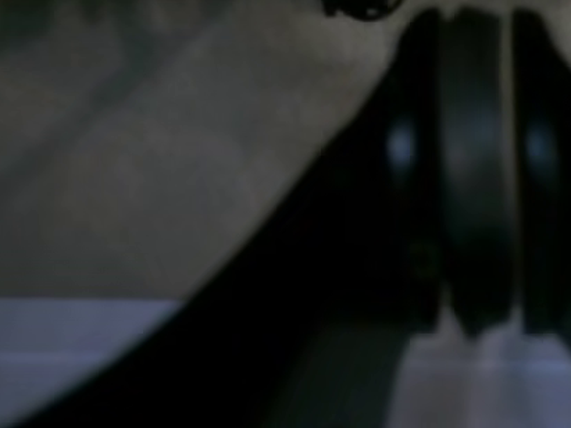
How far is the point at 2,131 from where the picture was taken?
1.028m

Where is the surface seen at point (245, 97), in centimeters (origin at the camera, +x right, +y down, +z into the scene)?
(-4.2, -13.3, 90.5)

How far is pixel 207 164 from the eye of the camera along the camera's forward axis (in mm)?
1010

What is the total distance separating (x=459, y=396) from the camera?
3.860 ft

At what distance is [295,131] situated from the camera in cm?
93.4

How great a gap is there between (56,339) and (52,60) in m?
0.550

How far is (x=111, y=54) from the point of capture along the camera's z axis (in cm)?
89.5

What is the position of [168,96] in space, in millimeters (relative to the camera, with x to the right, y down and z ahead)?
(-126, -136, 929)

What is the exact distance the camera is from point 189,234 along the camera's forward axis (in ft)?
3.700

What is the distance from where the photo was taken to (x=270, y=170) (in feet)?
3.273

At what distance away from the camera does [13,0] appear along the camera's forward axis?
86.2cm

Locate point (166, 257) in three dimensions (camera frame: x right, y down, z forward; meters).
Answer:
(-0.157, 0.058, 1.185)

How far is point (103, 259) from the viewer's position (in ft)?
3.963
